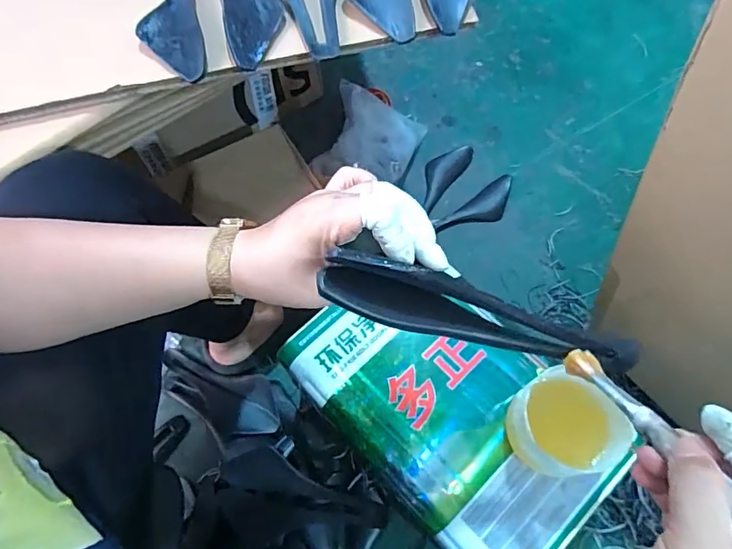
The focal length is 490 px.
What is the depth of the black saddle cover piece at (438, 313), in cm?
31.2
